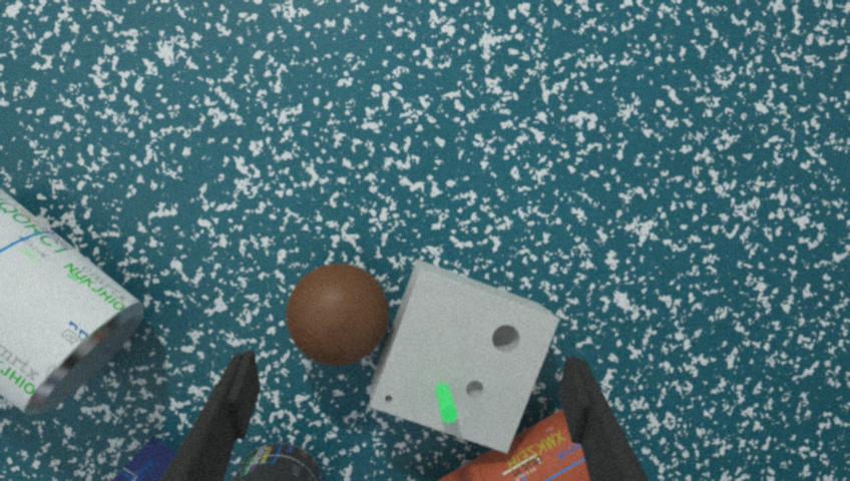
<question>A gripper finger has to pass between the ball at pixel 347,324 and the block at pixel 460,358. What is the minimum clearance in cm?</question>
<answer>0.5 cm.</answer>
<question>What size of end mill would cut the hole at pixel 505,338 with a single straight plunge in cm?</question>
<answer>1.5 cm.</answer>
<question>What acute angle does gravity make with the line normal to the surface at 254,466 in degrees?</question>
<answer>90°.</answer>
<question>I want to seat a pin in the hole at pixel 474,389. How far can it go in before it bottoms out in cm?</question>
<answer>0.6 cm.</answer>
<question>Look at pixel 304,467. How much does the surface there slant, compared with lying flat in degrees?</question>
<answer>90°.</answer>
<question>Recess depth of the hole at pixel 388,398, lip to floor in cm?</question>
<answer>0.4 cm.</answer>
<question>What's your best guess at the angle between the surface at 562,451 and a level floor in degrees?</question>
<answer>43°.</answer>
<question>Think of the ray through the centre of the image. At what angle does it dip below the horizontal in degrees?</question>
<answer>84°.</answer>
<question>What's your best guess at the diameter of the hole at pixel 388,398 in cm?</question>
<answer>0.4 cm.</answer>
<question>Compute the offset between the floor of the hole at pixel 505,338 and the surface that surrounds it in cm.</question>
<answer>1.6 cm.</answer>
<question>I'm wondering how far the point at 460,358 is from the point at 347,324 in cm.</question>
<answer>6.5 cm.</answer>
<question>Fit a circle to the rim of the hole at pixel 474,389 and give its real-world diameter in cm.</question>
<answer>1.0 cm.</answer>
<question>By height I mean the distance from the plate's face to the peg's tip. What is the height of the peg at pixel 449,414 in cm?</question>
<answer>3.4 cm.</answer>
